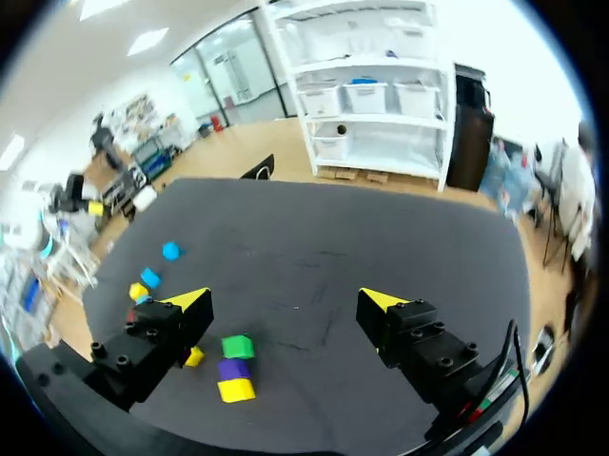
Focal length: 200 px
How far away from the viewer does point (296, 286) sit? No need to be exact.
0.3 m

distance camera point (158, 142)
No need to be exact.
3.4 m

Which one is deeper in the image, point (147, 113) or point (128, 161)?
point (147, 113)

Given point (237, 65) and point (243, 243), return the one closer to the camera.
point (243, 243)

